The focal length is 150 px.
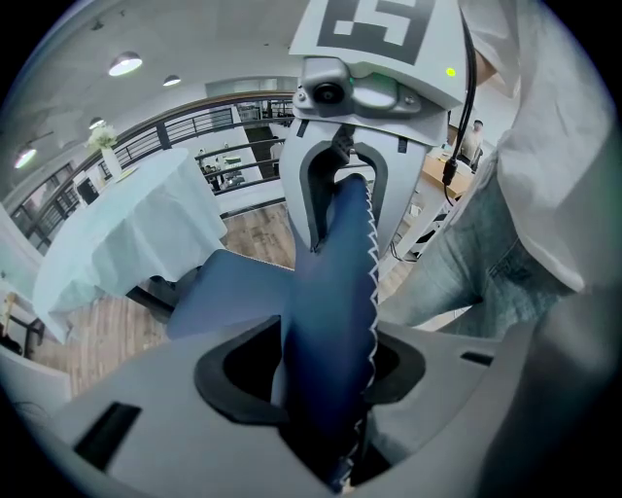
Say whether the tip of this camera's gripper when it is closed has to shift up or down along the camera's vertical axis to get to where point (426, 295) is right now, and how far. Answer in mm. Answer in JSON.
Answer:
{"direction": "down", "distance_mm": 69}

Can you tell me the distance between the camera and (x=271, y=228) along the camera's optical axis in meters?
1.226

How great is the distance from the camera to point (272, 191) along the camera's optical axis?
141.5cm

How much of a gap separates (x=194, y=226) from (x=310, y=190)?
0.530m

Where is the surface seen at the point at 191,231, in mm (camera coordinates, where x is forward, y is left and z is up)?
(437, 415, 57)

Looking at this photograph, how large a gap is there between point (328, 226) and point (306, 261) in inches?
1.47

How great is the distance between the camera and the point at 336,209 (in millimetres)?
124

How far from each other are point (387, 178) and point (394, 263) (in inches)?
29.91

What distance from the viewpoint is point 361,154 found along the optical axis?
0.084 m

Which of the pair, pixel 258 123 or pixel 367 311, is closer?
pixel 367 311

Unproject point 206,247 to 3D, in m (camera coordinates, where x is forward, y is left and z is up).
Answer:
(0.537, 0.426, -0.002)

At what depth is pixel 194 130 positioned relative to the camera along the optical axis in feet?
13.025

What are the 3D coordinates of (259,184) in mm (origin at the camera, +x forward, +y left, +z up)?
(1370, 505, 634)

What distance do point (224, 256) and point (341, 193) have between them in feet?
1.789

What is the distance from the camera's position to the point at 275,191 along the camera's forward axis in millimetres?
1422

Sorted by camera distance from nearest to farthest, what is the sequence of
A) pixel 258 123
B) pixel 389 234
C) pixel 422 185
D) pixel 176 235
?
pixel 389 234 < pixel 176 235 < pixel 422 185 < pixel 258 123

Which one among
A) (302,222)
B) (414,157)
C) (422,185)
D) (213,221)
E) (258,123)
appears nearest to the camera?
(414,157)

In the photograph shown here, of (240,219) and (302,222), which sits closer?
(302,222)

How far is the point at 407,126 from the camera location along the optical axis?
0.063 meters

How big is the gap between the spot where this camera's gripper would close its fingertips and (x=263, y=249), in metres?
1.039

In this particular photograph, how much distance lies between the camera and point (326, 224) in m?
0.127

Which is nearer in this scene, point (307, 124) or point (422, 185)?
point (307, 124)

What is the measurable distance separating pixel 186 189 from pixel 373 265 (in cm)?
58.7

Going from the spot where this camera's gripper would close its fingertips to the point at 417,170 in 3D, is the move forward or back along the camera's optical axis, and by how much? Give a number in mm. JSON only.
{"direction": "back", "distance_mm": 39}

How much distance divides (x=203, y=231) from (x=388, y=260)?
87.4cm

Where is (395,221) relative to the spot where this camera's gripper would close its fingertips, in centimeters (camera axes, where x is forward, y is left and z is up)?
(-2.1, -5.0, 7.1)

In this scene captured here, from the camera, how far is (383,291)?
937mm
